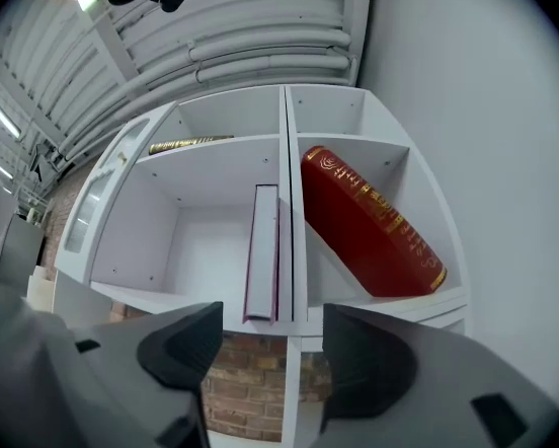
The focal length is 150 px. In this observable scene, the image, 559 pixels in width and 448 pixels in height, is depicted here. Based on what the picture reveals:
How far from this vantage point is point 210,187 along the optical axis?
41.3 centimetres

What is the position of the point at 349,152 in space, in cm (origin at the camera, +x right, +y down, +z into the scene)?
(15.1, -15.3, 30.1)

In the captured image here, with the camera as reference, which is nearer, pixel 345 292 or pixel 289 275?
pixel 289 275

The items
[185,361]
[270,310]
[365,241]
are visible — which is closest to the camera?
[185,361]

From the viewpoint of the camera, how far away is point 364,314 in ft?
0.216

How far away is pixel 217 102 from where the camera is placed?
0.446 meters

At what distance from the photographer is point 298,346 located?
0.141m

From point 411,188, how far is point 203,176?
49.9 cm

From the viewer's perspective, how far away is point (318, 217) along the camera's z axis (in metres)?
0.300

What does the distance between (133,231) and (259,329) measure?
0.404 meters

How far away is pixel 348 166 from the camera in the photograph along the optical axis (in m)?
0.214

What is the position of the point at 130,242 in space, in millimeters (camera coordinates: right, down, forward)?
(-380, 42, 291)

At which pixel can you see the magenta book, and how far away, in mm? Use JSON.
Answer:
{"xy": [263, 250], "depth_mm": 158}

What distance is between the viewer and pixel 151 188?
365 millimetres

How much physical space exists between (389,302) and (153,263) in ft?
1.825

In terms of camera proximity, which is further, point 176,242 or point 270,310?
point 176,242

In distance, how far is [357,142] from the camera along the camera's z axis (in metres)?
0.277

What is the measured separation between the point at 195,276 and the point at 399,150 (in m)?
0.621
